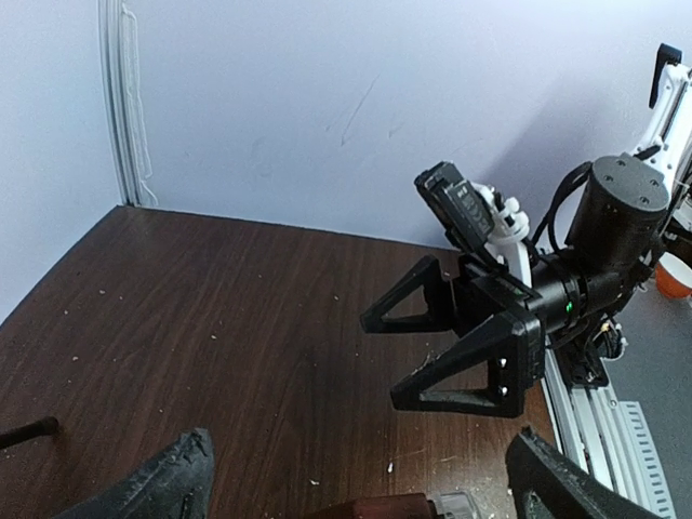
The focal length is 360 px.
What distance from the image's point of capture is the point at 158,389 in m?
0.317

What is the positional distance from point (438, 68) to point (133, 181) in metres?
0.579

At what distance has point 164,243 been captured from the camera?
502 millimetres

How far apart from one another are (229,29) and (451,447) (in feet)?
2.029

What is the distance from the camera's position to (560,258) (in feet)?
0.772

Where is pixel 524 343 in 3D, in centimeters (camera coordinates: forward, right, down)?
(17.4, 8.8, 3.8)

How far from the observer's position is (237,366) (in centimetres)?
35.8

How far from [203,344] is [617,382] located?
51.7 centimetres

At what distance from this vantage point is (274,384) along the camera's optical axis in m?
0.347

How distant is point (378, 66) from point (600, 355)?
51.3 cm

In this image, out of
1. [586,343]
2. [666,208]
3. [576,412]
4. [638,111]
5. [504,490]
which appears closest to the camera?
[666,208]

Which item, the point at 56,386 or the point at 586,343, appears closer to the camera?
the point at 56,386

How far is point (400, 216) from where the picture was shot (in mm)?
619

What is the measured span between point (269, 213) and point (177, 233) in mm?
174

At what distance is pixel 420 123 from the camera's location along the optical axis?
518mm

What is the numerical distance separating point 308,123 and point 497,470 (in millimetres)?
528

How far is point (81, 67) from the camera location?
1.319 ft

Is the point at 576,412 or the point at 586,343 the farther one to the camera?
the point at 586,343

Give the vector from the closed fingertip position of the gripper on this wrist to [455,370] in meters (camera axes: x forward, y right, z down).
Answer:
(0.092, 0.053, 0.001)

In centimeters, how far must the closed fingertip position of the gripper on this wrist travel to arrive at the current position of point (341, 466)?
22.8

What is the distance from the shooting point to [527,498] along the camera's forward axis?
3.07 inches

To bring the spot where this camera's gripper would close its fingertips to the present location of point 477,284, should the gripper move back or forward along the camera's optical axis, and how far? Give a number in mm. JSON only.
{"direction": "forward", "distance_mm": 129}

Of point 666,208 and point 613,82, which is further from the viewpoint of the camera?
point 613,82

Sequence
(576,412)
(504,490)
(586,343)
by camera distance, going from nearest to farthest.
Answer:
(504,490) → (576,412) → (586,343)

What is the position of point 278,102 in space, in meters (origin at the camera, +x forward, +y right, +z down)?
(0.517, -0.121, -0.262)

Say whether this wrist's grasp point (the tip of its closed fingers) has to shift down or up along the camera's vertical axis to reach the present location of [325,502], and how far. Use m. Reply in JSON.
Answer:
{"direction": "down", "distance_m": 0.140}

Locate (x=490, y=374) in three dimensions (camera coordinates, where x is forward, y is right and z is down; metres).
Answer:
(0.195, 0.078, 0.060)
